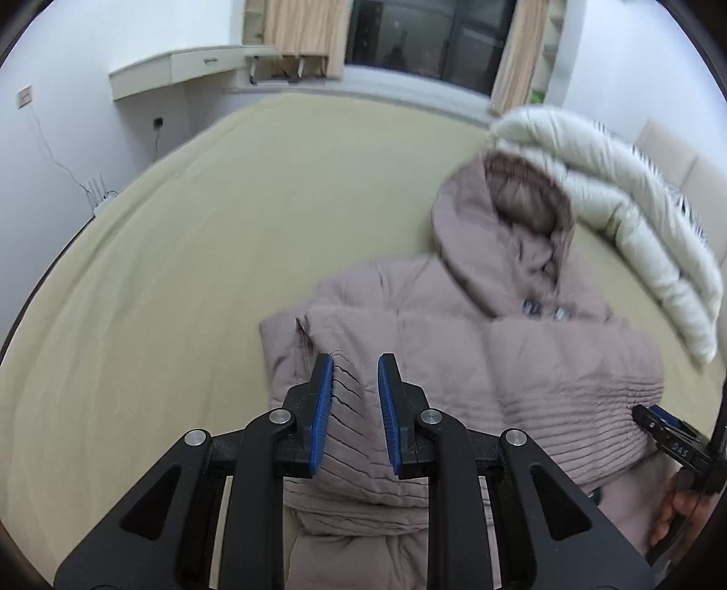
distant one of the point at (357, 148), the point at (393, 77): the point at (393, 77)
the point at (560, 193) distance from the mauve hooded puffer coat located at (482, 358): 0.369 m
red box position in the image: not found
